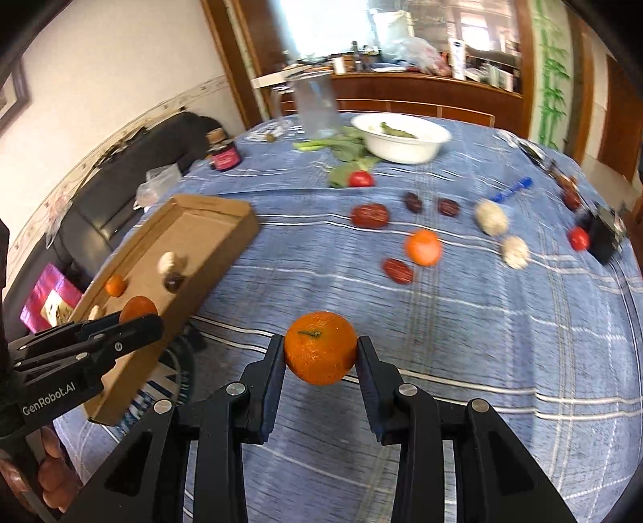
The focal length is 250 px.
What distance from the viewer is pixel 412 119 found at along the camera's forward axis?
34.4 centimetres

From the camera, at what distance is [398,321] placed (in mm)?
189

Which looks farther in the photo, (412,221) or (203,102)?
(203,102)

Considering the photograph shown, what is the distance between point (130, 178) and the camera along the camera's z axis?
85.9 centimetres

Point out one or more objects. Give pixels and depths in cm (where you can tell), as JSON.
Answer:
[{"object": "clear glass jar", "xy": [315, 107]}, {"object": "dark jar", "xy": [224, 155], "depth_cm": 42.8}, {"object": "white bowl", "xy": [402, 139], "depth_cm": 27.7}, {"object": "tangerine", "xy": [422, 248], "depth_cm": 20.3}]

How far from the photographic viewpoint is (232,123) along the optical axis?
1355 mm

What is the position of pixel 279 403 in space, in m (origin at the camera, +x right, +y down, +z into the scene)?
(-0.028, 0.093, 0.165)

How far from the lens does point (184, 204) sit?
1.156 ft

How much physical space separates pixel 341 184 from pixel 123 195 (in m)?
1.12

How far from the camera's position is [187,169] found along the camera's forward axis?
41.50 inches

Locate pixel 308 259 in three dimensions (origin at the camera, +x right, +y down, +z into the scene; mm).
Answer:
(-10, -18, 246)

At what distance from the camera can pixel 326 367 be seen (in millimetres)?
99

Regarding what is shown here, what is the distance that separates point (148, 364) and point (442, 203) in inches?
14.12

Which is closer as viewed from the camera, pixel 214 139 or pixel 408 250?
pixel 408 250

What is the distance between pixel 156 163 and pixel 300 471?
1.33 meters

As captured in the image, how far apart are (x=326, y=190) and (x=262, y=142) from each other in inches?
13.10

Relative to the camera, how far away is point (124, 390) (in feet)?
0.55

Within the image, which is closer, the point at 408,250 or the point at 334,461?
the point at 334,461
